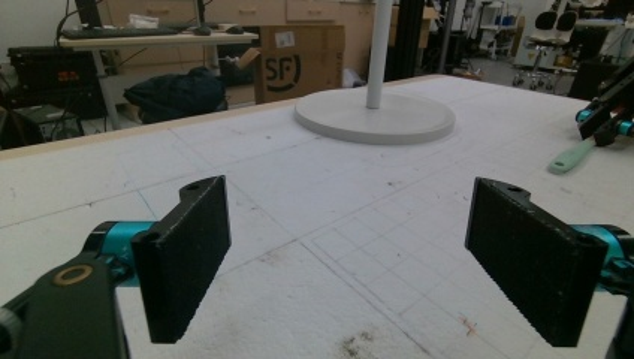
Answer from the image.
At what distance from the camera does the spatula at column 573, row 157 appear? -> 322 mm
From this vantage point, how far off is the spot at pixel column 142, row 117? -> 1141 mm
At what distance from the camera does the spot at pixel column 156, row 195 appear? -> 257 mm
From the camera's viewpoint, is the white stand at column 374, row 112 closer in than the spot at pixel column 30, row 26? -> yes
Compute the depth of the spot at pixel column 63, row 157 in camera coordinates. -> 314 mm
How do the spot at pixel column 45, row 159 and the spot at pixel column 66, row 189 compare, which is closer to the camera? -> the spot at pixel column 66, row 189
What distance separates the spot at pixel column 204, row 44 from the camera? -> 1475 mm
